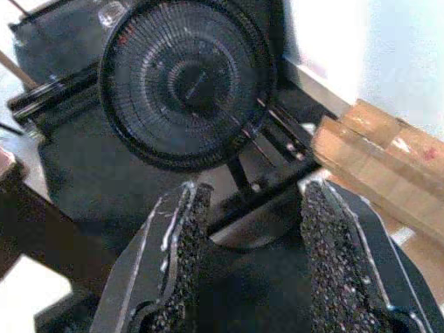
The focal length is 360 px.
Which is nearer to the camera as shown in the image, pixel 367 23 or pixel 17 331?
pixel 367 23

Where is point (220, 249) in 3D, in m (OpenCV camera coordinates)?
(-0.004, 0.214, 0.950)

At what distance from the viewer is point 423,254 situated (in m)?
0.676

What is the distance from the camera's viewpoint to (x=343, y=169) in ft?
2.517

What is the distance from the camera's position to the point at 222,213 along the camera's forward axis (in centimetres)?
85.4

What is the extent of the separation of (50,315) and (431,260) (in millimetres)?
800

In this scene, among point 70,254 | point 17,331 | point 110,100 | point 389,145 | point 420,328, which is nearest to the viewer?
point 420,328

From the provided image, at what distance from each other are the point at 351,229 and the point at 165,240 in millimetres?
42

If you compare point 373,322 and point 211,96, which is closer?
point 373,322

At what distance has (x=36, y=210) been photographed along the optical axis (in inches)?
11.51

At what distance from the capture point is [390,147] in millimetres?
753

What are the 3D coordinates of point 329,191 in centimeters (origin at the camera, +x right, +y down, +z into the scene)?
(2.9, 0.7, 9.7)

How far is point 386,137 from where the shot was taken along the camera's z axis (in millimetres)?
762

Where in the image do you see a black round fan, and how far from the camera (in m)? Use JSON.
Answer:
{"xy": [186, 77], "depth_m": 0.641}

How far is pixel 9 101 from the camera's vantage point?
1.370 metres

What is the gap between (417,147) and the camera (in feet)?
2.383

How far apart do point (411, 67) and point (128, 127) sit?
0.585m

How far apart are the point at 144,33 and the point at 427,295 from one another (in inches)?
24.15
